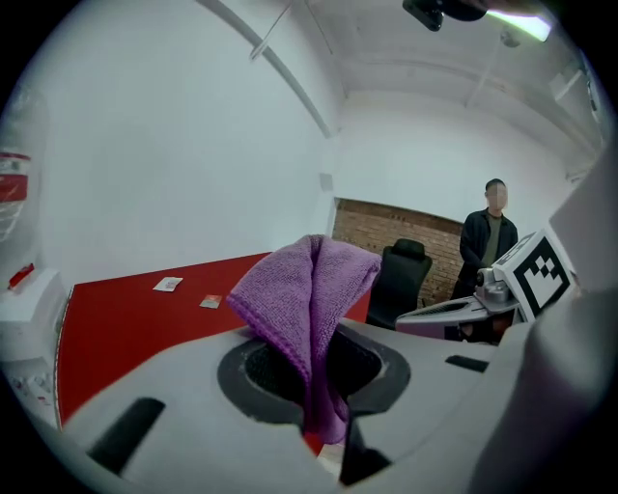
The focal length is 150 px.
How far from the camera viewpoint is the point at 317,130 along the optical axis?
4.294 ft

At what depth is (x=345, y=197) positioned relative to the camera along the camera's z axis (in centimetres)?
169.8

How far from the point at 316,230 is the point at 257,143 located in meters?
1.181

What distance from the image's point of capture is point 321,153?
1500 mm

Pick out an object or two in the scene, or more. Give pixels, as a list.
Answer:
- folded cloth [307,304]

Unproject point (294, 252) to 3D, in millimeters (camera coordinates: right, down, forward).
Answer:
(-10, 4, 105)

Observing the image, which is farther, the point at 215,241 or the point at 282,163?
the point at 282,163

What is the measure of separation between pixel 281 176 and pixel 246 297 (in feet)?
3.777

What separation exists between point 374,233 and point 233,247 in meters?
1.603

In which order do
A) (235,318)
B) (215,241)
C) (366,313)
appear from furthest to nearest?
(215,241) → (366,313) → (235,318)

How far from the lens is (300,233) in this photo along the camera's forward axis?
152.1 centimetres

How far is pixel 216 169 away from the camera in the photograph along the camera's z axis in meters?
0.620

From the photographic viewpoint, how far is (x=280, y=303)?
7.6 centimetres

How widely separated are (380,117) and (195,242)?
2394 millimetres

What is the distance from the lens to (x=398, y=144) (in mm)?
1373

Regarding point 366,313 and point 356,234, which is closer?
point 366,313

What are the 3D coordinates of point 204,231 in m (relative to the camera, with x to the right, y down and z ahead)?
(-0.534, -0.078, 0.652)

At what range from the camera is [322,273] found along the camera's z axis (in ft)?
0.342
